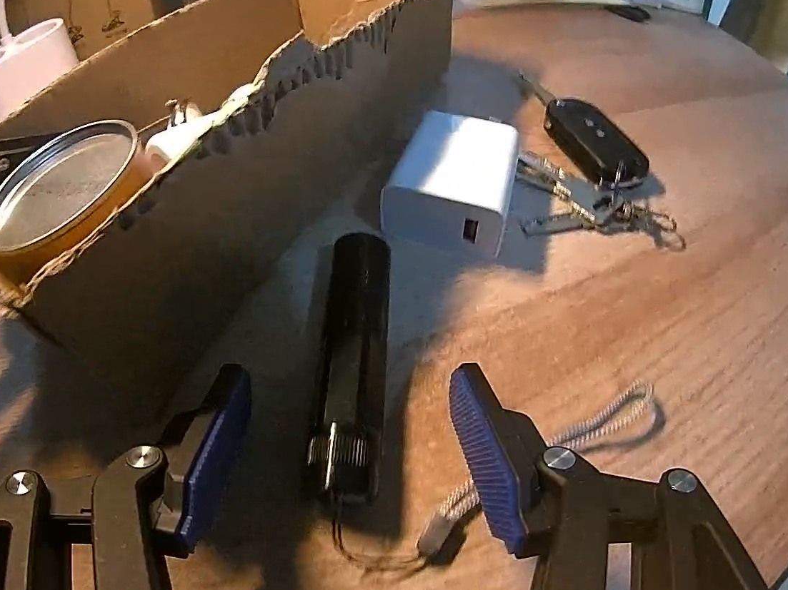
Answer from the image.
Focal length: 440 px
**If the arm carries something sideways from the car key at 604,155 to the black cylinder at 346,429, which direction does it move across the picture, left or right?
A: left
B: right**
A

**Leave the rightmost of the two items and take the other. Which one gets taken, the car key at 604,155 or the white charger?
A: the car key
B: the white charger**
B

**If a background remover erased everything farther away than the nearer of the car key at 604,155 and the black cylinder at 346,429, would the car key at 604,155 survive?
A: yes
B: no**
B

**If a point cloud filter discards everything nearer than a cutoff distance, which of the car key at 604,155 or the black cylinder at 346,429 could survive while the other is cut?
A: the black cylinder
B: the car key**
B

